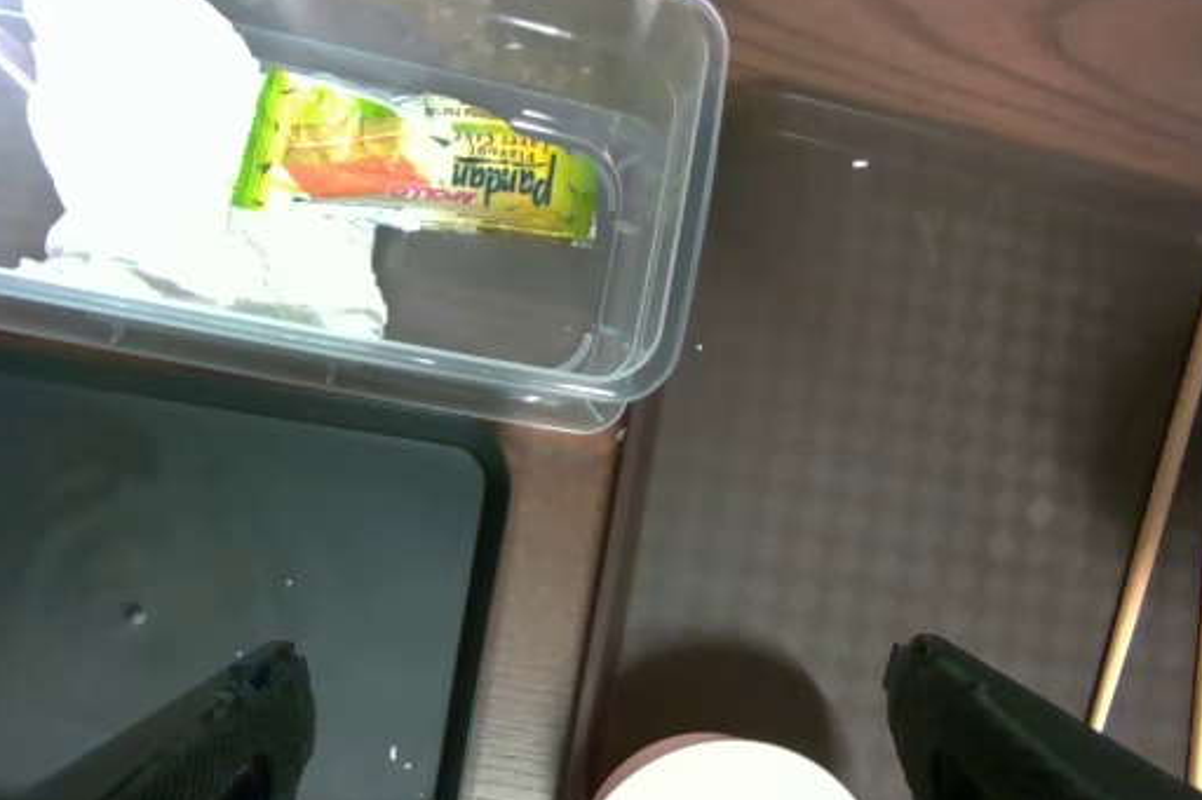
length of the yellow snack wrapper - 0.135 m.
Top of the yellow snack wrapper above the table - 0.041 m.
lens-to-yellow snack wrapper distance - 0.307 m.
